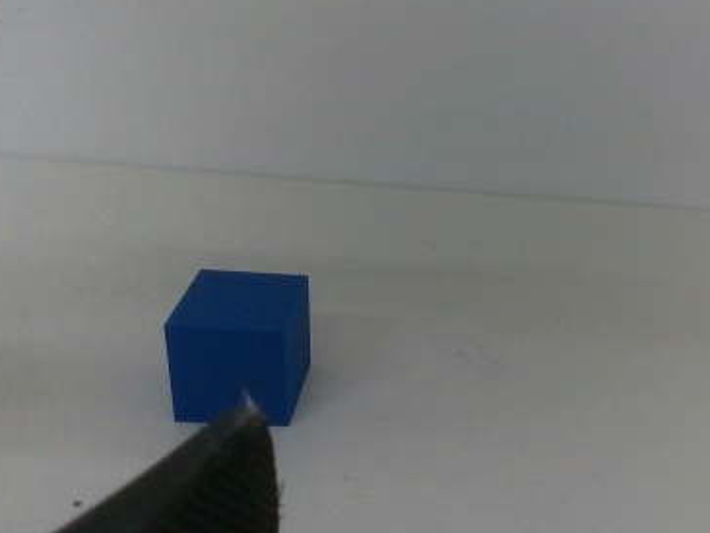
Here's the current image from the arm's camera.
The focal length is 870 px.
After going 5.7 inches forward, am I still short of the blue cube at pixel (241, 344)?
Yes.

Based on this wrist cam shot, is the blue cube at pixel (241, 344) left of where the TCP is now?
Yes.

